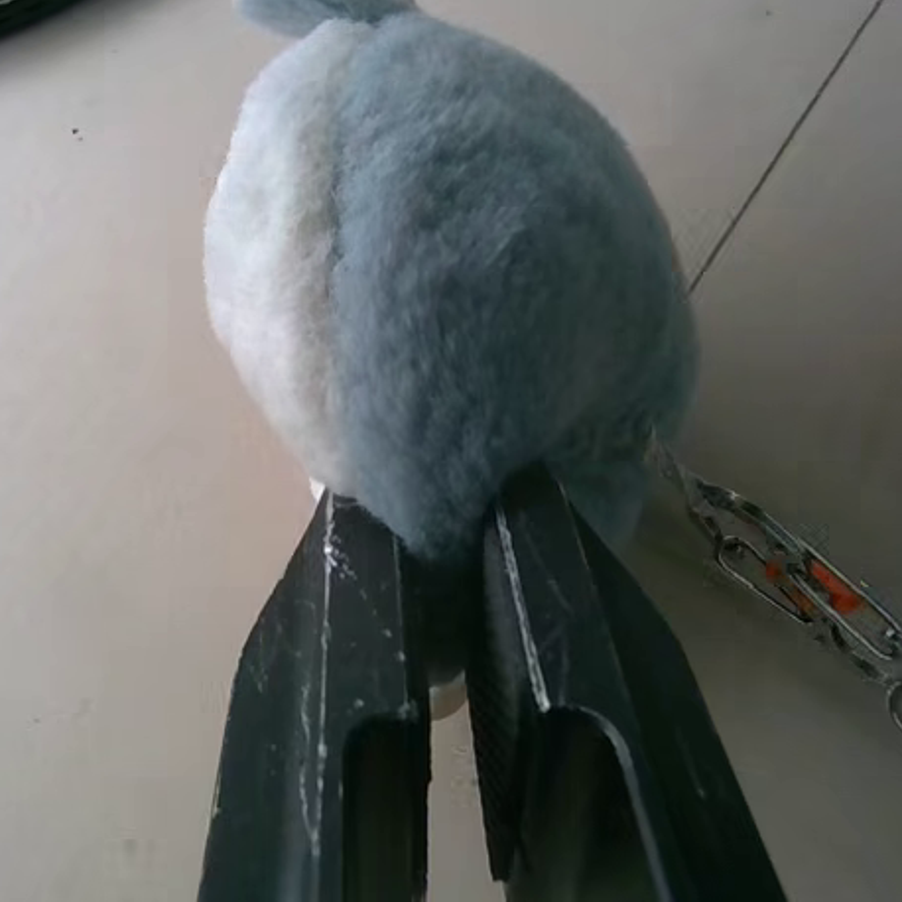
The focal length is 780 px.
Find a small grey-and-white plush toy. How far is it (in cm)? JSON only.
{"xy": [450, 306], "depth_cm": 6.8}
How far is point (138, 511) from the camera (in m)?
0.139
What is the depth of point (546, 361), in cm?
7.2
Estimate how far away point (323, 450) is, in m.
0.072
